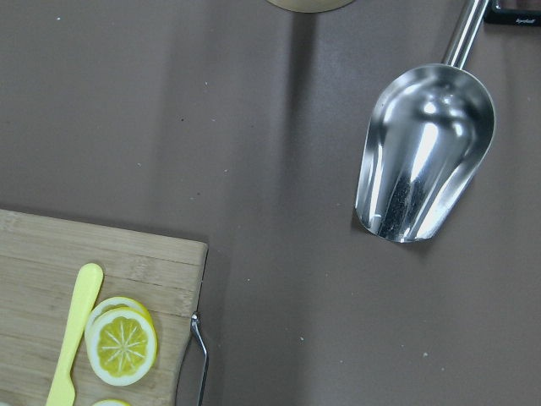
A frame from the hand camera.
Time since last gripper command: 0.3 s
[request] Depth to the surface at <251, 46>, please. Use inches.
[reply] 15.4
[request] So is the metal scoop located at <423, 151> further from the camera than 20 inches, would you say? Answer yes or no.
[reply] No
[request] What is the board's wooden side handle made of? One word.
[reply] Metal
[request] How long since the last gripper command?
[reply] 0.3 s
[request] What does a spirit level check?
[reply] It checks whether a surface is level or plumb.
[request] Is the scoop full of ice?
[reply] No, the scoop is empty.
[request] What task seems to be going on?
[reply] Preparing lemon slices
